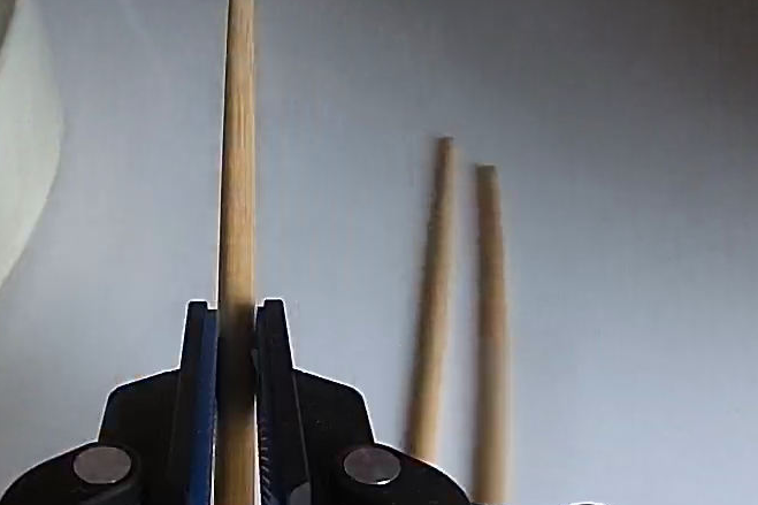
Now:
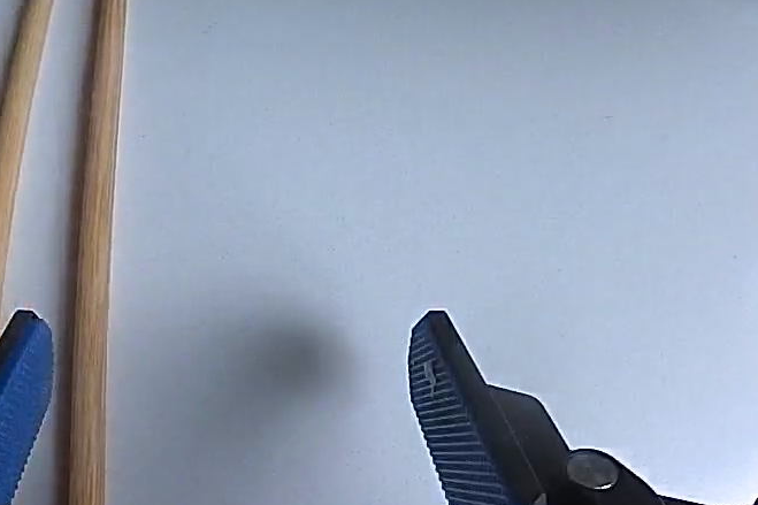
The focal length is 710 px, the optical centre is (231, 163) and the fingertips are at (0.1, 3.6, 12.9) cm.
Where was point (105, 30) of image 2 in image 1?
[490, 337]
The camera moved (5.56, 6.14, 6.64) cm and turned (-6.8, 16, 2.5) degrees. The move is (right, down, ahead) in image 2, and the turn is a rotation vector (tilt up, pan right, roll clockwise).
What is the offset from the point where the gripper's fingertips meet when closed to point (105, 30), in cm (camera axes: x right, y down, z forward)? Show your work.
Same point in image 1: (490, 337)
Lens distortion: too large to triangulate
Depth by eye ≈ 17.4 cm
Right of the camera = (x − centre x) × depth ÷ focal length = (105 − 231) × 17.4 ÷ 710 = -3.1 cm
Down from the camera = (y − centre y) × depth ÷ focal length = (30 − 163) × 17.4 ÷ 710 = -3.3 cm
From the fingertips = (right, down, depth) − fingertips = (-3.1, -3.3, 17.4) − (0.1, 3.6, 12.9) = (-3.2, -6.9, 4.5) cm
Would the fingertips close on that exact spot? no
